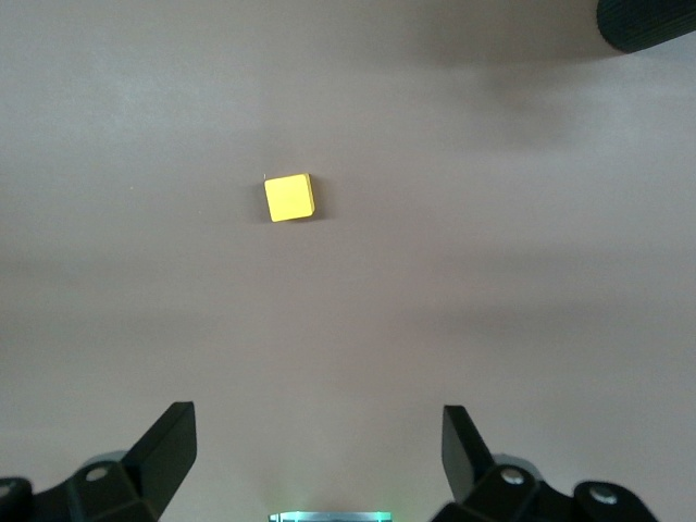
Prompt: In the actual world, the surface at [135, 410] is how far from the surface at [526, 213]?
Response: 0.619 meters

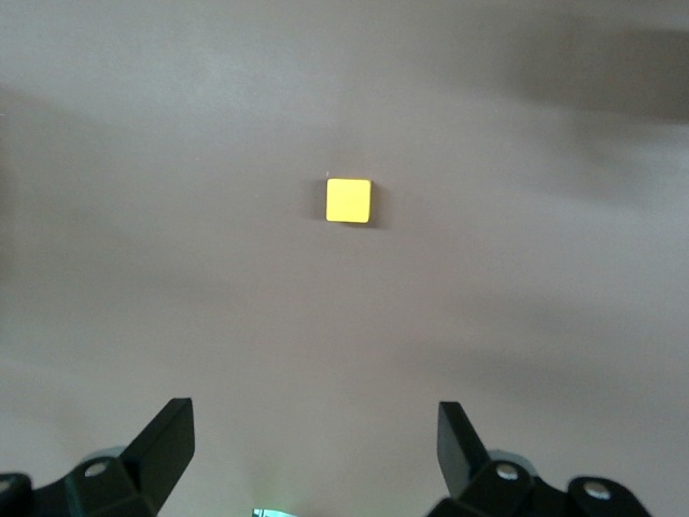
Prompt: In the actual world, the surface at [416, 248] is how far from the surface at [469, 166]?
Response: 0.119 meters

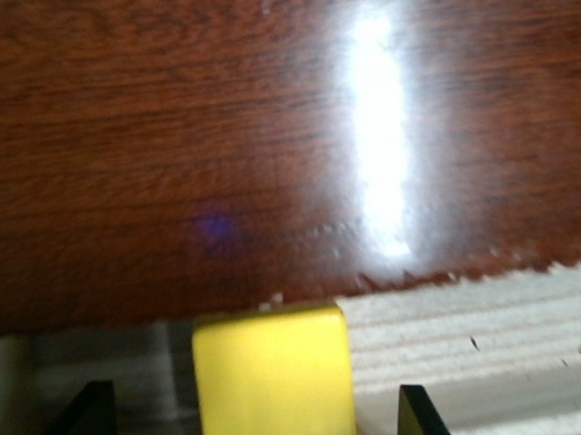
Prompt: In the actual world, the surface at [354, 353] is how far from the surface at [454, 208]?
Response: 0.109 meters

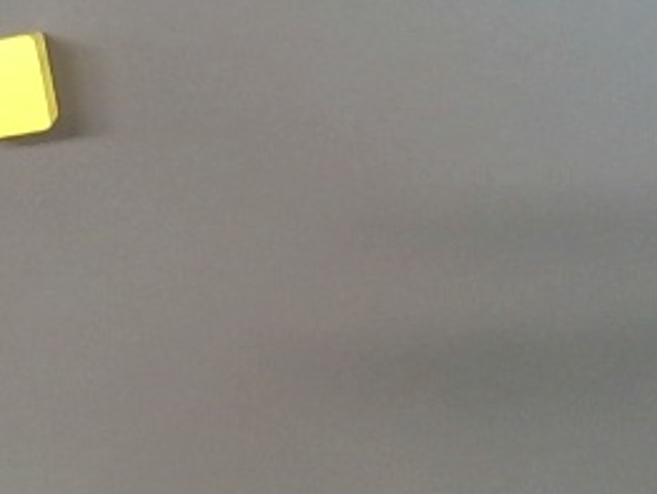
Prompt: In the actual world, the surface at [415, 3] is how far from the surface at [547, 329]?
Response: 0.209 meters

